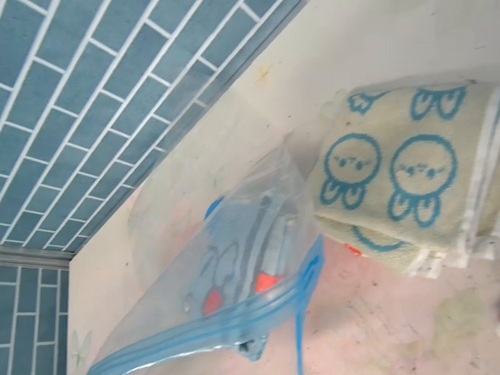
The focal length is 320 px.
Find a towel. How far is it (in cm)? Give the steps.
Location: (415, 172)
Endpoints: (401, 271), (424, 87)
Span in pixels = sqrt((424 - 401)**2 + (271 - 87)**2) = 185 px
Actual span ~ 13.9 cm
Depth = focal length * actual span / span in pixels = 320 * 13.9 / 185 = 24.0 cm
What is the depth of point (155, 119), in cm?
53.8
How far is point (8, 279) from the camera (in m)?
0.707
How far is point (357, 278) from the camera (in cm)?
29.1
